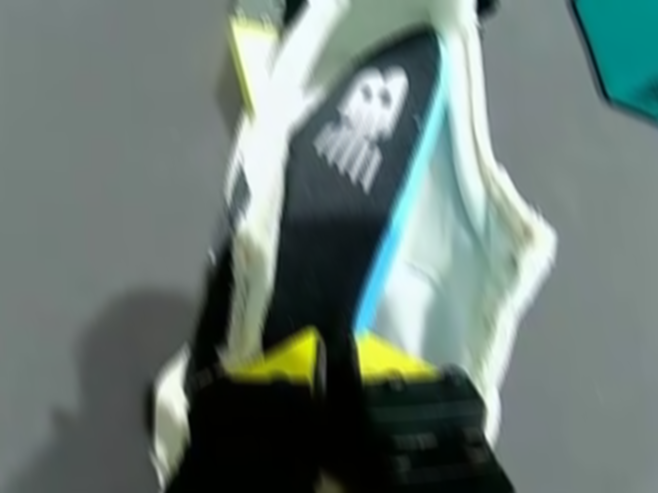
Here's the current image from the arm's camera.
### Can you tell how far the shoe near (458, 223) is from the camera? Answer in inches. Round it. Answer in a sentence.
The depth is 5 inches.

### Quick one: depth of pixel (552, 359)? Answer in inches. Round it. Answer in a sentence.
I'd say 8 inches.

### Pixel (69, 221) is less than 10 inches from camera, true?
yes

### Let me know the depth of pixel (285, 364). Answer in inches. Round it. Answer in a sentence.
The camera is 4 inches from pixel (285, 364).

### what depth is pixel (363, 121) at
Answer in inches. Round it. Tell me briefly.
Around 5 inches.

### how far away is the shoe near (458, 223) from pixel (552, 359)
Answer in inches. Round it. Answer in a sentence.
My estimate is 5 inches.

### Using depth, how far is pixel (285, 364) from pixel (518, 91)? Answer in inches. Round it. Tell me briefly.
About 10 inches apart.

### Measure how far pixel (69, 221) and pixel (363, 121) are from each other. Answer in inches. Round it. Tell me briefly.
Around 6 inches, point to point.

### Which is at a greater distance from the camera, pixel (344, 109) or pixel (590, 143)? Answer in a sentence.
I think pixel (590, 143).

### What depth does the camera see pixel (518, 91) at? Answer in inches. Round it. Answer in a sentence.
Pixel (518, 91) sits about 10 inches away.

